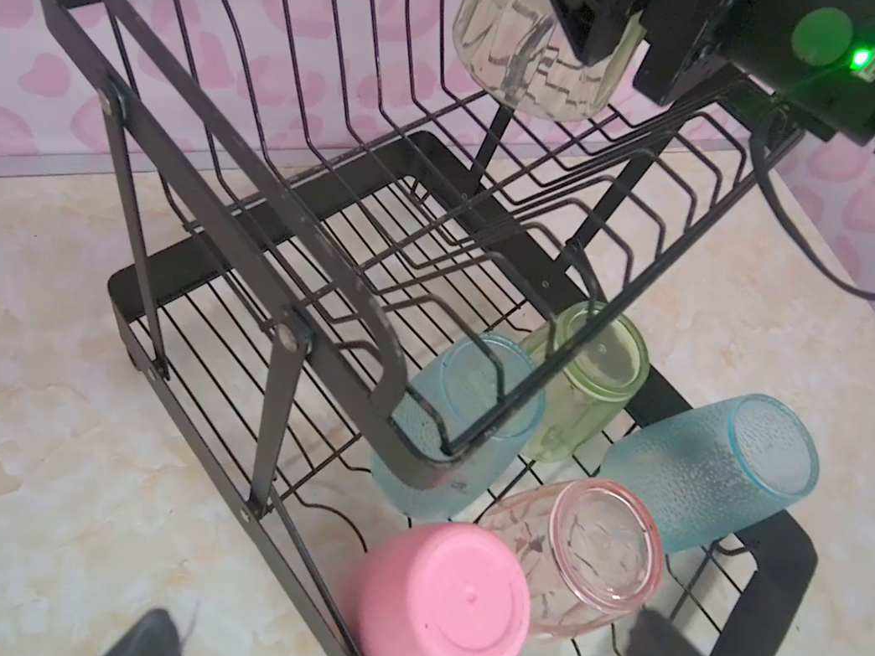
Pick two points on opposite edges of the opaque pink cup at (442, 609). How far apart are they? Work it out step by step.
Physical size ≈ 8.5 cm
Edge pixels: (359, 644), (525, 575)
Apparent size = √((525 - 359)² + (644 - 575)²) = 180 px
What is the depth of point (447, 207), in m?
0.50
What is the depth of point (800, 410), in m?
0.53
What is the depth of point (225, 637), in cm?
32.4
